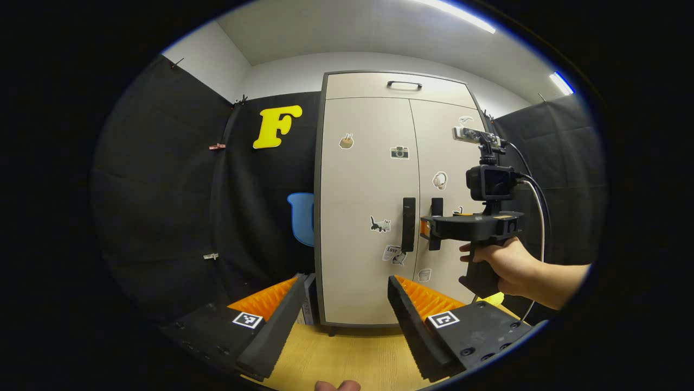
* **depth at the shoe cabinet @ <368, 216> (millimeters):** 432
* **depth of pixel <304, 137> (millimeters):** 879
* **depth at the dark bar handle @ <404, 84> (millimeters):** 441
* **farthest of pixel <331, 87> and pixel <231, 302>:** pixel <231, 302>
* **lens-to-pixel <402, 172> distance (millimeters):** 426
